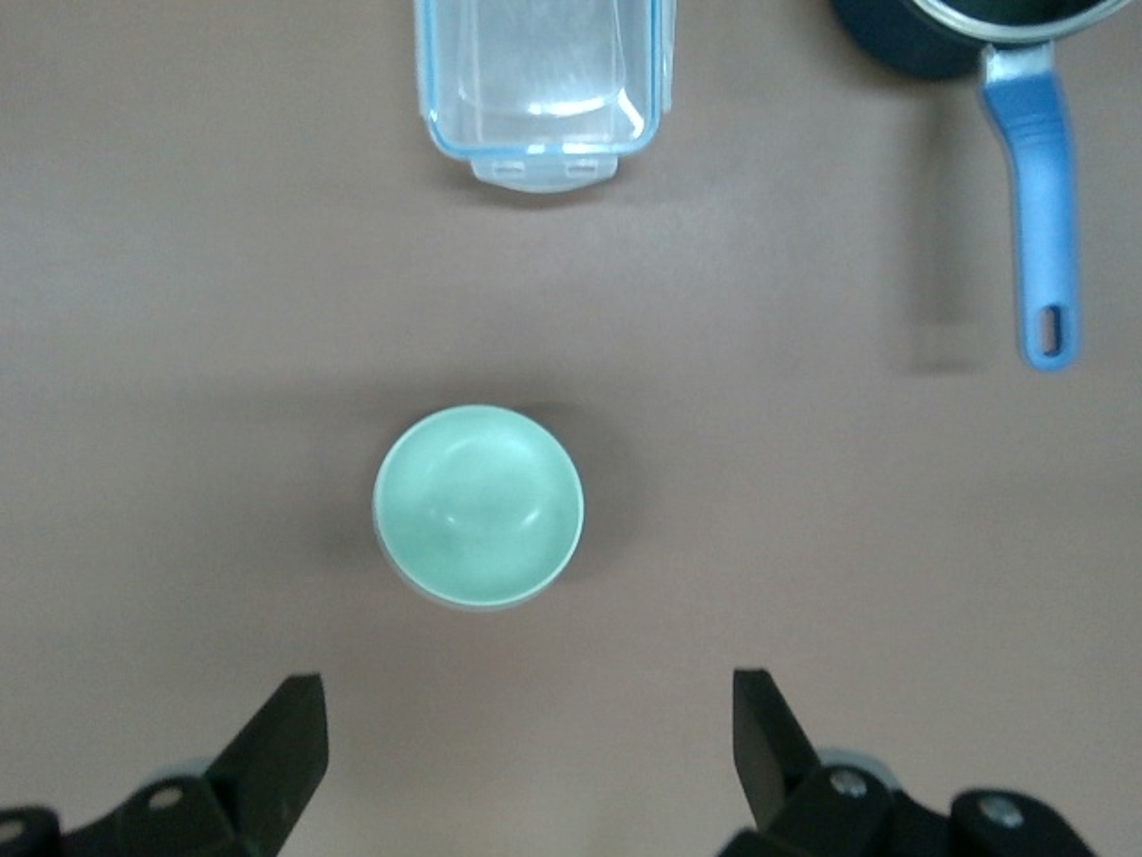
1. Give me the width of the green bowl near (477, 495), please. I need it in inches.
5.4
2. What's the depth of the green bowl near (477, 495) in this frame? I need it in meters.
0.477
